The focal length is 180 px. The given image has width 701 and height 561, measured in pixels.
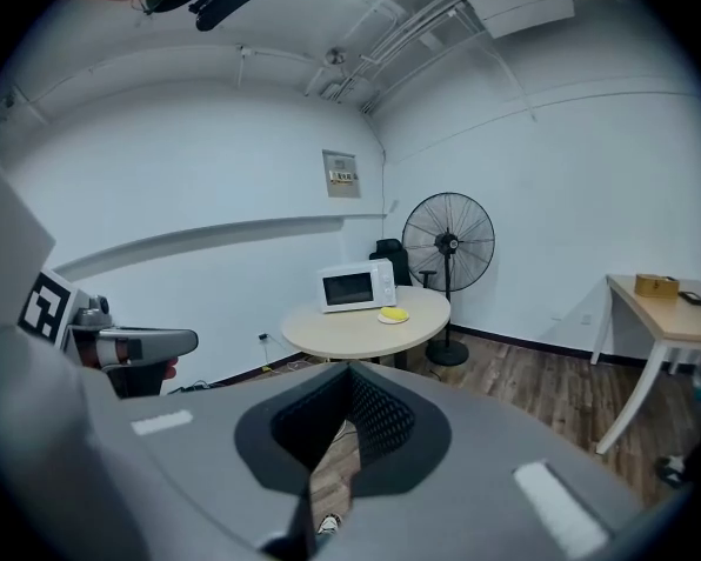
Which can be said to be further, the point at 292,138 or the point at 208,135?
the point at 292,138

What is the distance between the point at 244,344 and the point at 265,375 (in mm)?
385

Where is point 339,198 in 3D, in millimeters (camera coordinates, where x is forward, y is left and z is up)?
(1844, 123, 910)

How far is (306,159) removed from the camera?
158.5 centimetres

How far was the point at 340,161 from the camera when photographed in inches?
72.34

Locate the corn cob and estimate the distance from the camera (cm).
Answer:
(394, 315), 81.6 cm

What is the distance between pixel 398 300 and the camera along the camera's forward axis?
1.092 metres

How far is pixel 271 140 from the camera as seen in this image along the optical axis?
1355 mm

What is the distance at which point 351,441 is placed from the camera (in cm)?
89.2

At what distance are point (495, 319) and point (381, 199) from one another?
194.3 cm

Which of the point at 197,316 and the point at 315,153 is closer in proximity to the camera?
the point at 197,316

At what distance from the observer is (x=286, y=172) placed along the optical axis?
1492mm

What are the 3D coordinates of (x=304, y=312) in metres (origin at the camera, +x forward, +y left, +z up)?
(1.132, 0.304, -0.209)

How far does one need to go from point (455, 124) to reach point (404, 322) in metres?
2.023

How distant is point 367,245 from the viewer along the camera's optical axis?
2161 millimetres

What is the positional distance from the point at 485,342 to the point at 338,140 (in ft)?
9.175

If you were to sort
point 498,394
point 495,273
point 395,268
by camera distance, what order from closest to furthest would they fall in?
point 498,394, point 495,273, point 395,268

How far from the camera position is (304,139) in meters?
1.539
